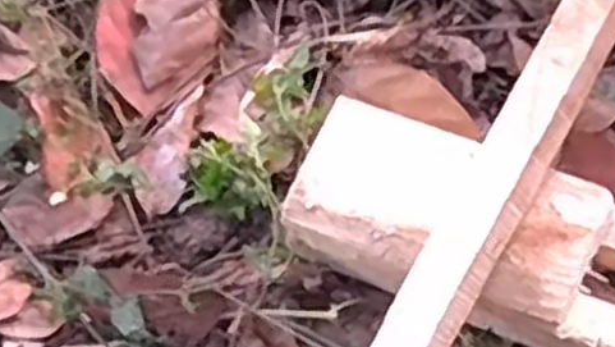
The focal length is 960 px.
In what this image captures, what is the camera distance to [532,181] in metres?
0.550

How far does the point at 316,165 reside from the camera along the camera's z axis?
1.973ft

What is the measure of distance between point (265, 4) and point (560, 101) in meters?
0.265

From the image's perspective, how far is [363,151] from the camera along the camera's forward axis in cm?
60.4

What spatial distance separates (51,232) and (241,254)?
5.41 inches

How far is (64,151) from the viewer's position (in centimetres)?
67.9

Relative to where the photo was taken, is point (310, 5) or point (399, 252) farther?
point (310, 5)

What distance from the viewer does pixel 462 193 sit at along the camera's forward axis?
0.563 metres

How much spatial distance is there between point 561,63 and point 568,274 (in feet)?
0.406

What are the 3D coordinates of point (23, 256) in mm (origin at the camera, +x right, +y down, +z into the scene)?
(-187, 55, 655)

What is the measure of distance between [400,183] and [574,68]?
0.126m

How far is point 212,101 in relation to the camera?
0.694 m

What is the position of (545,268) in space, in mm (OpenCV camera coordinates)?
(139, 56, 556)

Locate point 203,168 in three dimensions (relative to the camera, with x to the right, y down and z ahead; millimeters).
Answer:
(-65, -3, 616)

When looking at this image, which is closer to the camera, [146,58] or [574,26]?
[574,26]

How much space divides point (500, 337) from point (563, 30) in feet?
0.644

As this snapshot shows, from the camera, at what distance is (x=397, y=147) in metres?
0.604

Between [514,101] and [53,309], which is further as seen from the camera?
[53,309]

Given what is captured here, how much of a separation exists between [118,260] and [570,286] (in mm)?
298

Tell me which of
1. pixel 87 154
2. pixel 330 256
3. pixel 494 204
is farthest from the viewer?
pixel 87 154

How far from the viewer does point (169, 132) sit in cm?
67.0

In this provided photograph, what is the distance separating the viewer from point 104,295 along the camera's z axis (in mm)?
610

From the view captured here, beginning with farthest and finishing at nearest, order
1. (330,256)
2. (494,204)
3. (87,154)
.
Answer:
1. (87,154)
2. (330,256)
3. (494,204)
